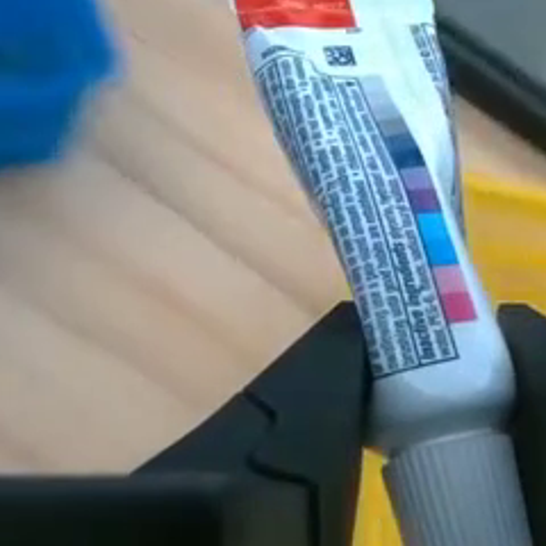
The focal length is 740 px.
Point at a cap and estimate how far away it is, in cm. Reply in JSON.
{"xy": [451, 476], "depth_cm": 8.9}
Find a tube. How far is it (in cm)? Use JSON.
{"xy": [340, 39], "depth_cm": 12.3}
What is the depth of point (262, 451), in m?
0.062
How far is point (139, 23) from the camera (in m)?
0.304
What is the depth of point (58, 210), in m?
0.250
